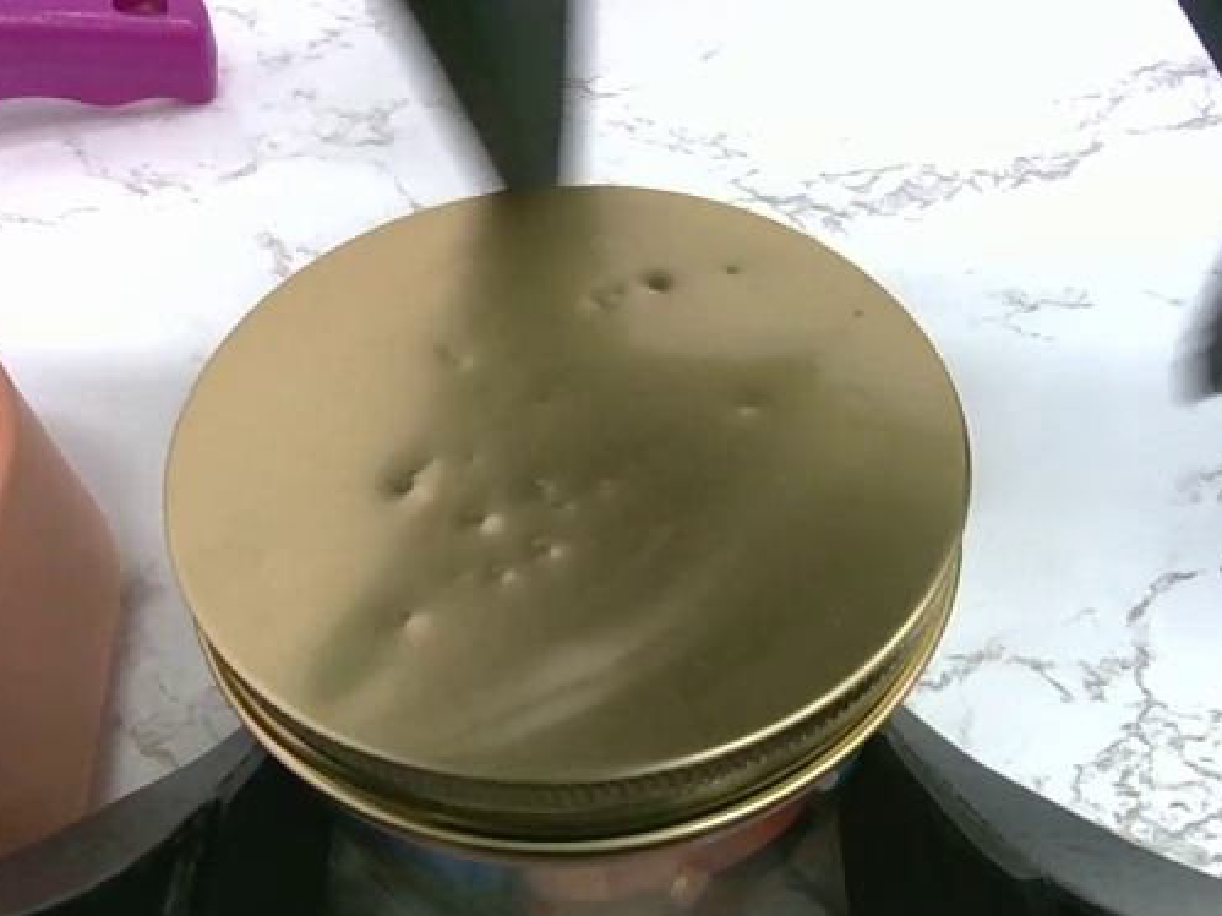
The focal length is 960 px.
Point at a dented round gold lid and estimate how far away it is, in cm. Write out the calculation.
Location: (566, 491)
Edge pixels: (167, 513), (963, 513)
Size in the image = 963 - 167 = 796 px
Real size ≈ 7.7 cm
Distance from the camera = focal length · real size / size in the image = 960 · 7.7 / 796 = 9.3 cm
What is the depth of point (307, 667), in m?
0.084
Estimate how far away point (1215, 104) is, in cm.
24.5
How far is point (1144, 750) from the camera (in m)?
0.151
